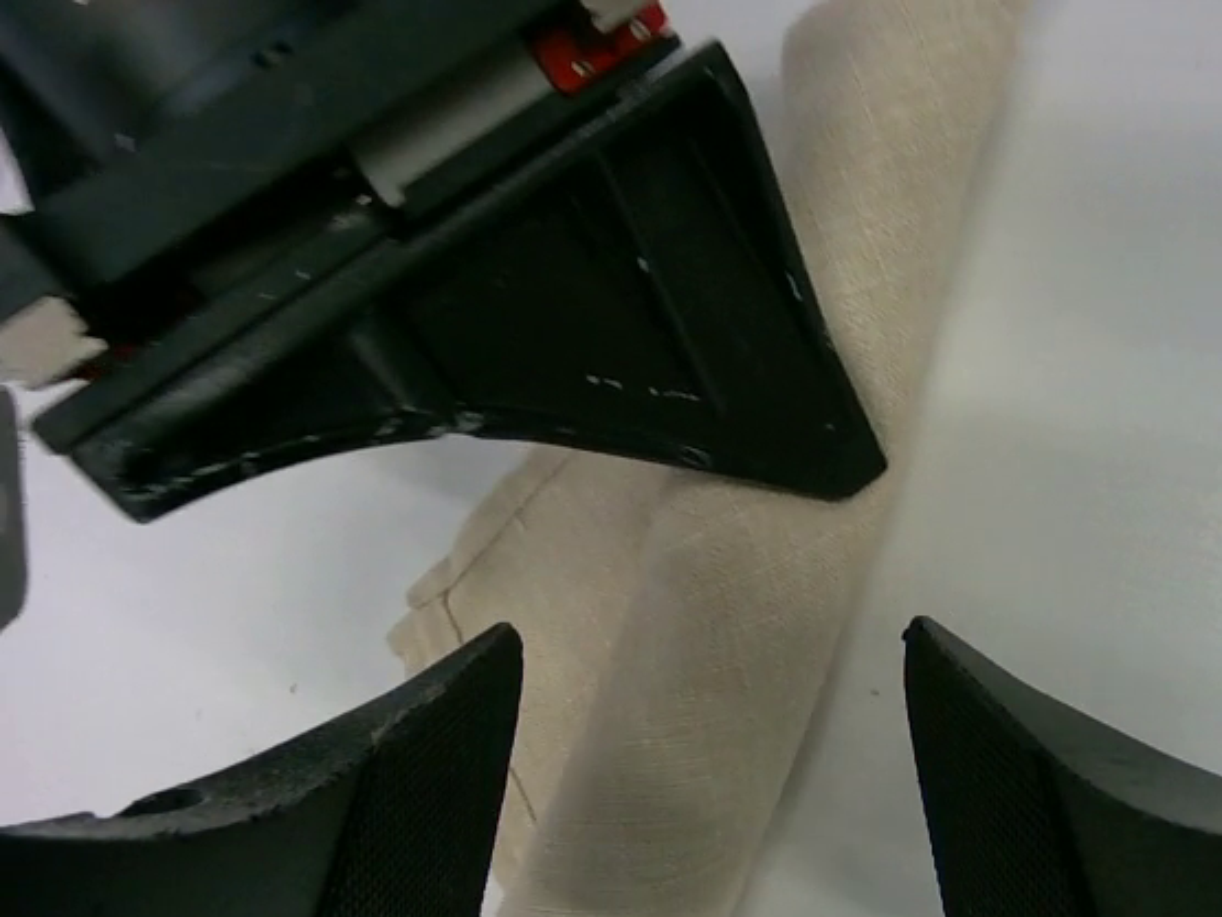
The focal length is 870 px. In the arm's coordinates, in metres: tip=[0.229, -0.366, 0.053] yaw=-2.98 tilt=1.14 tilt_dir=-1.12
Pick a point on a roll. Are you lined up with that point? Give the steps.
Roll: at (704, 726)
Spot straight below the gripper: (750, 643)
Error right in the image ≈ -0.010 m
Error up in the image ≈ -0.016 m
Image right, in the arm's axes = (cos(yaw), sin(yaw)) = (cos(-2.98), sin(-2.98)) = (-0.987, -0.161)
Image up, in the arm's axes = (-sin(yaw), cos(yaw)) = (0.161, -0.987)
Move = error right * image right + error up * image up = -0.010 * (-0.987, -0.161) + (-0.016) * (0.161, -0.987) = (0.007, 0.017) m
Goal = tip + move = (0.229, -0.366) + (0.007, 0.017) = (0.236, -0.349) m
Distance to move = sqrt(0.007^2 + 0.017^2) = 0.018 m
Lined up (within 0.02 m)? 0.018 < 0.02, so yes
